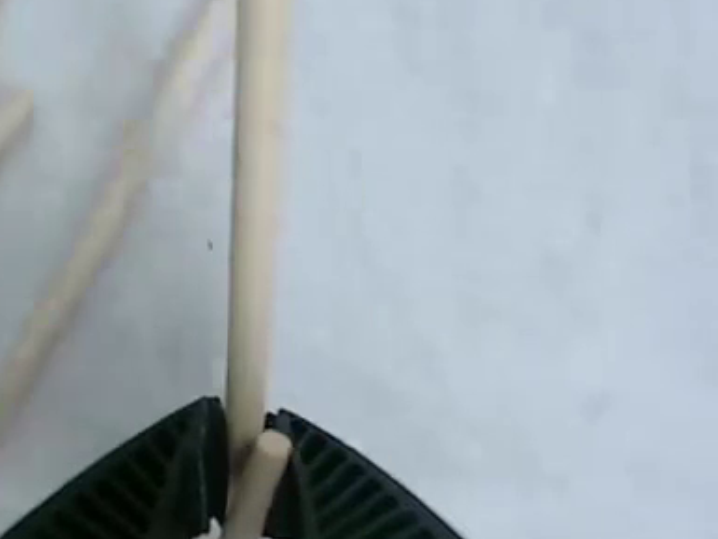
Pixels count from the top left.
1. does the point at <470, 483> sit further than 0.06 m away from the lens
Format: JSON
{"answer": true}
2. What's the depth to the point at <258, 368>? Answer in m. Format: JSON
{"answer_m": 0.140}
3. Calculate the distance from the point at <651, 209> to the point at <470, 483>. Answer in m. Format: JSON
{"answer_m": 0.056}
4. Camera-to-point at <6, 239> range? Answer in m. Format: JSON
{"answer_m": 0.140}
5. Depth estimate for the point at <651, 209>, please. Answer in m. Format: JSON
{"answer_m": 0.139}
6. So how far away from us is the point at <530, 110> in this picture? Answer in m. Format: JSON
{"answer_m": 0.134}
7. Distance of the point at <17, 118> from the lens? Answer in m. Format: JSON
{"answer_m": 0.134}
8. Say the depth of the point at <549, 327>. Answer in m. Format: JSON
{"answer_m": 0.145}
